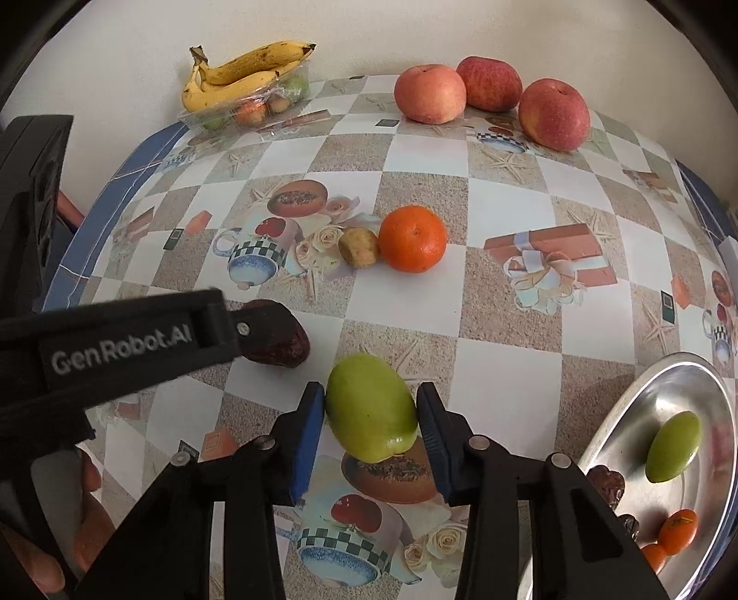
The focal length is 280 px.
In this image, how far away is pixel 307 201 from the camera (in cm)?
20.2

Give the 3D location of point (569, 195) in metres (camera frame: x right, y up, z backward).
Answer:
(0.159, 0.096, -0.166)

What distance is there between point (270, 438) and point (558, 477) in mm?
87

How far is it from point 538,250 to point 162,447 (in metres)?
0.291

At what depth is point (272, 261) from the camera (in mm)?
187

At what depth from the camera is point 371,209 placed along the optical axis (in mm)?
189

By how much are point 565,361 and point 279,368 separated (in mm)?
167

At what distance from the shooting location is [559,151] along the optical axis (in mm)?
195

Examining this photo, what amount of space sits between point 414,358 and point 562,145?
24.2cm

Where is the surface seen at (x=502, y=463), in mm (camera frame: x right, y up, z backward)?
(38, -42, -67)

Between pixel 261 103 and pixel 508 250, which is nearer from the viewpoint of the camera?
pixel 508 250

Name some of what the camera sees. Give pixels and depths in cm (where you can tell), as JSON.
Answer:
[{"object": "metal bowl", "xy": [646, 402]}, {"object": "small brown fruit", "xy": [359, 247], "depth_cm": 15.7}, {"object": "green fruit", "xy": [369, 411], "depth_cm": 10.7}]

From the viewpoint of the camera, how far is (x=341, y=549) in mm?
112

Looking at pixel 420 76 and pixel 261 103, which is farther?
pixel 261 103

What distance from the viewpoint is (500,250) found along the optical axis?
162 mm

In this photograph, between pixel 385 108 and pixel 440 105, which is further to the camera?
pixel 385 108

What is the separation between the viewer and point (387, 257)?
0.501ft

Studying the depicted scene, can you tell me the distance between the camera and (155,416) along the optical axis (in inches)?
6.11
